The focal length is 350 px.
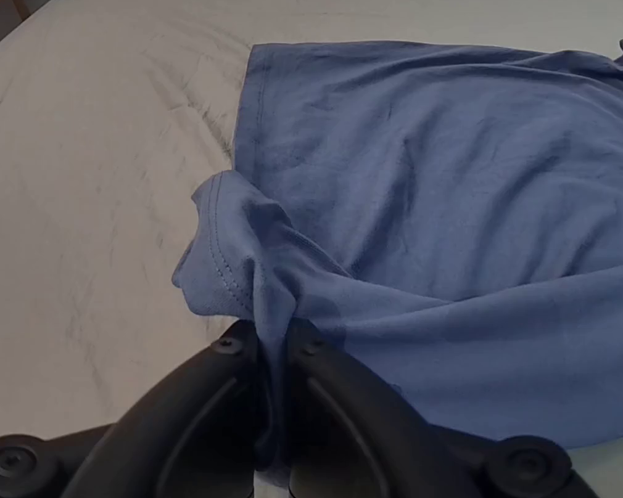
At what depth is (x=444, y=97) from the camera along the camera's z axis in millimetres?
286

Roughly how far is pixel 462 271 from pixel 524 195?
0.085m

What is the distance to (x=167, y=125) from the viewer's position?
284 mm

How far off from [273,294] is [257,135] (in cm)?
18.7

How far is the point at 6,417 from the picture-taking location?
159 millimetres

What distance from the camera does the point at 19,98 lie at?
1.110ft

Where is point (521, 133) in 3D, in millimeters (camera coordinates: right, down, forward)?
(186, -90, 260)

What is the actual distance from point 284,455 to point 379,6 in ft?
1.615

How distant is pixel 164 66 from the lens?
33.7 cm

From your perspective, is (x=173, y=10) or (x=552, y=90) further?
(x=173, y=10)

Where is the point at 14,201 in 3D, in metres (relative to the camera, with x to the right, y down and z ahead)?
(-0.276, -0.029, 0.247)

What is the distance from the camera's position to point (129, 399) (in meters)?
0.174

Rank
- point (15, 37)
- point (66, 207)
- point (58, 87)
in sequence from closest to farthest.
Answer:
1. point (66, 207)
2. point (58, 87)
3. point (15, 37)

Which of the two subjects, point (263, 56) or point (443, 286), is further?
point (263, 56)

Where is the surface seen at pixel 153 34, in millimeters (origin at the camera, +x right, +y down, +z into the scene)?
(-218, -292, 387)

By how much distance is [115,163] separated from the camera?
0.864ft

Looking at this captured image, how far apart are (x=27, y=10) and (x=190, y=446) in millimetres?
1351

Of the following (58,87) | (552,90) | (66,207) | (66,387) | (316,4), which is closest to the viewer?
(66,387)

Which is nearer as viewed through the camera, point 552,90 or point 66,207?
point 66,207

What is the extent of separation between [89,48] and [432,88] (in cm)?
48.2

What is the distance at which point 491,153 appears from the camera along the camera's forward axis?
0.822ft

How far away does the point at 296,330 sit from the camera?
107 mm

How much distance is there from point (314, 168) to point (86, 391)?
0.216 metres
